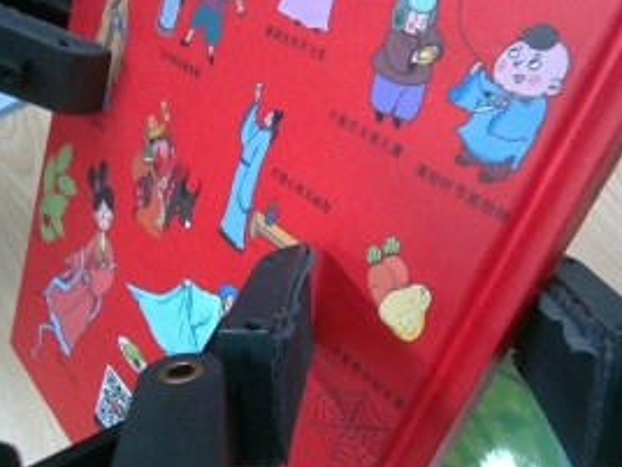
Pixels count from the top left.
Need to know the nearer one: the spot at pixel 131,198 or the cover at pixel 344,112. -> the cover at pixel 344,112
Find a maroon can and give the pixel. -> I can't see the maroon can here.
